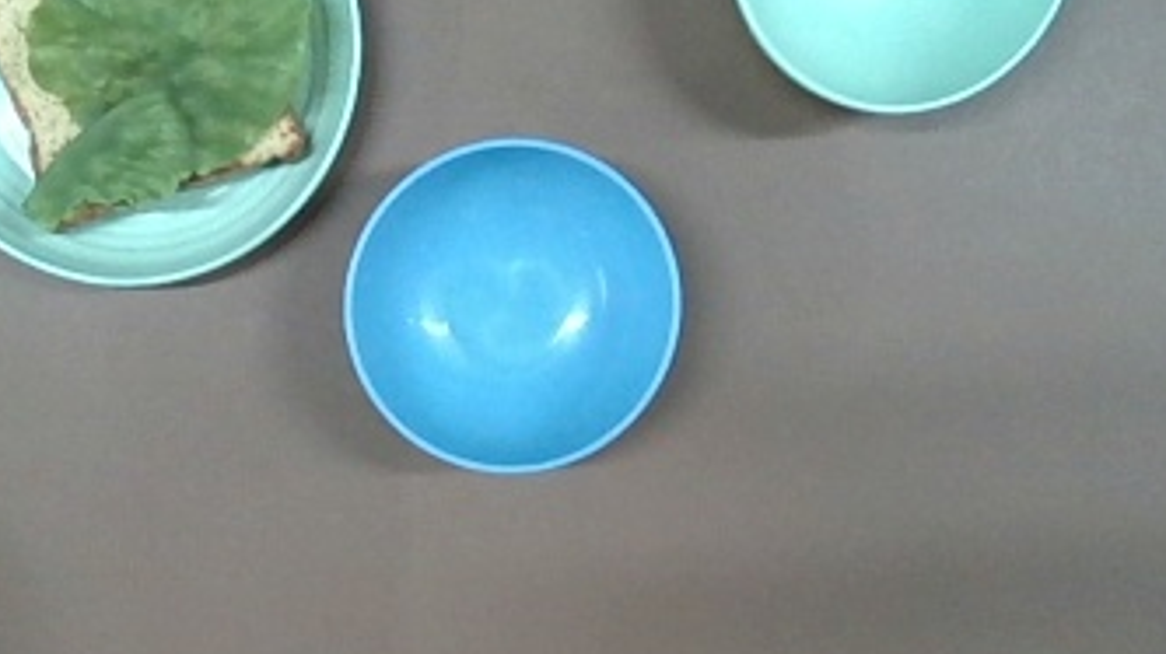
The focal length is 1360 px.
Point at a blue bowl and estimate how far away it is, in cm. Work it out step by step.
Position in the image: (512, 285)
Edge pixels: (393, 424), (631, 187)
Span in pixels = sqrt((631 - 393)^2 + (424 - 187)^2) = 336 px
Physical span: about 13.7 cm
Depth = focal length * physical span / span in pixels = 1360 * 13.7 / 336 = 55.5 cm
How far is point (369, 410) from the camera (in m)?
0.614
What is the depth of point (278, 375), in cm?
61.2
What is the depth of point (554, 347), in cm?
59.5
